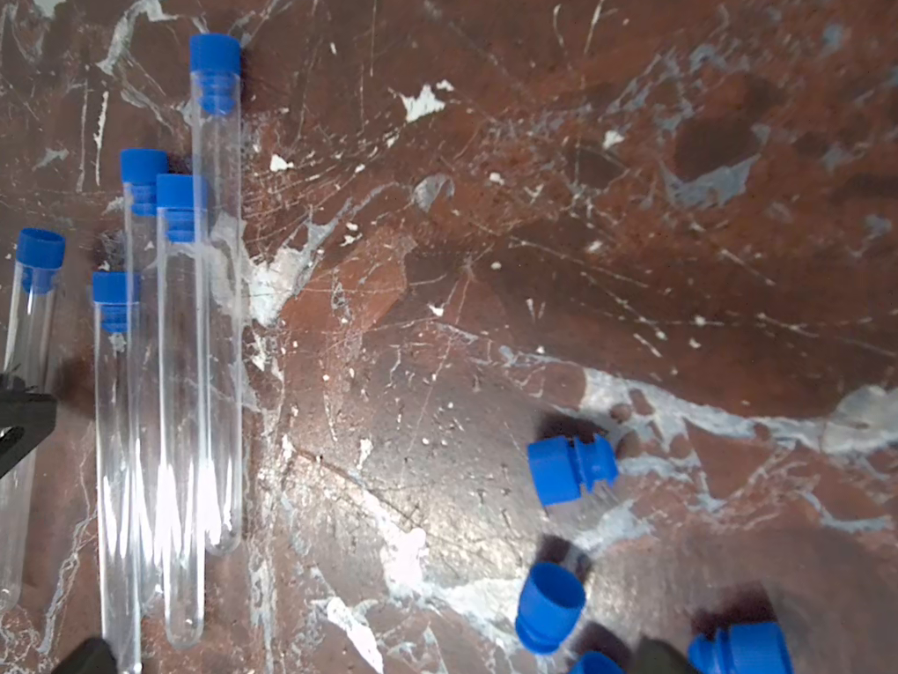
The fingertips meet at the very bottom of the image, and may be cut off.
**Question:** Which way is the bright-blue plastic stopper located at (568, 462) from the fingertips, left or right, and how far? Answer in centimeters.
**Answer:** 4.9 to the right

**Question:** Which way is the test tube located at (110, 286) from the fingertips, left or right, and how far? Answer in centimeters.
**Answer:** 9.3 to the left

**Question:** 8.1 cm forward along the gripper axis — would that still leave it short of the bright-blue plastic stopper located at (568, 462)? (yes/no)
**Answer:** no

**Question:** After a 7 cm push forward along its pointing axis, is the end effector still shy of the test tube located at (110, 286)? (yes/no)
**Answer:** yes

